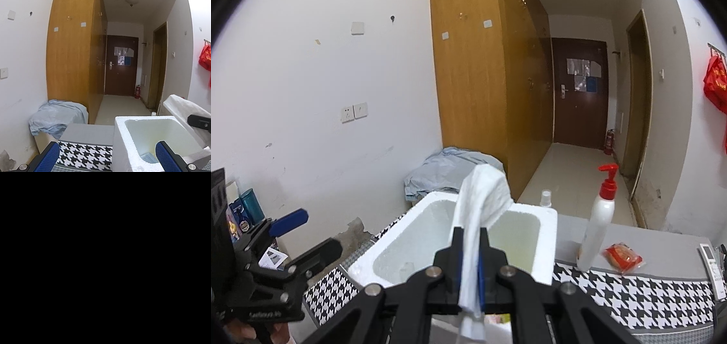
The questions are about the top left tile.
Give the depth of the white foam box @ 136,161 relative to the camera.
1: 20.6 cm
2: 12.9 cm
2: 12.9 cm
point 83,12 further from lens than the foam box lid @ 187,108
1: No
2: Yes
2: Yes
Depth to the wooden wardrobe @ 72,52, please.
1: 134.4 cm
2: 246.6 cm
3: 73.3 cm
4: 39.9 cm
1: 134.4 cm
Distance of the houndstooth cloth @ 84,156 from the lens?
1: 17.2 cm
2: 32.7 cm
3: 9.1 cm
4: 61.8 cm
2: 32.7 cm
